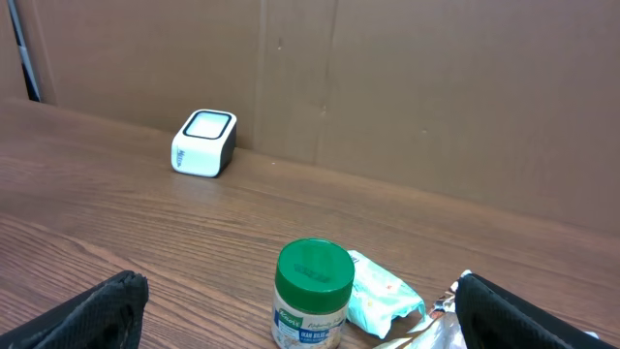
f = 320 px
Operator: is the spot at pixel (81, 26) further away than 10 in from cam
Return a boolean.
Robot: true
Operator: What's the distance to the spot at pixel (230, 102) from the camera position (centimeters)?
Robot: about 67.9 cm
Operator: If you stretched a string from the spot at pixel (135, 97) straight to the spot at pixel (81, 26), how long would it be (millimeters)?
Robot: about 197 mm
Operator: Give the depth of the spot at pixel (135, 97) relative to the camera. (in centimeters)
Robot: about 76.0 cm
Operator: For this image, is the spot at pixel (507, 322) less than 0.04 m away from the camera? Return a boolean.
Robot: false
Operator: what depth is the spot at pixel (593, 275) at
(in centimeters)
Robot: about 42.2 cm
